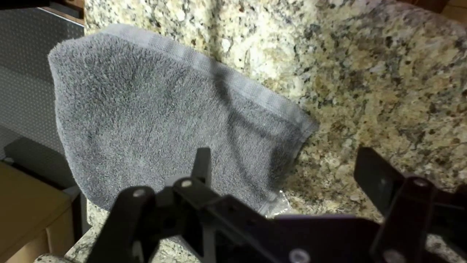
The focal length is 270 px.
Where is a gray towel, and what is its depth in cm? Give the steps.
Location: (138, 109)
Endpoints: (56, 115), (317, 124)
Apparent size = sqrt((317 - 56)^2 + (124 - 115)^2) = 261 px
Physical size ≈ 32.5 cm
Depth = focal length * physical size / apparent size = 270 * 32.5 / 261 = 33.6 cm
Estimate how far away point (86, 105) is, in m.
0.33
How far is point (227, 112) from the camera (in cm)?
29.9
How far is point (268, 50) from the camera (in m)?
0.27
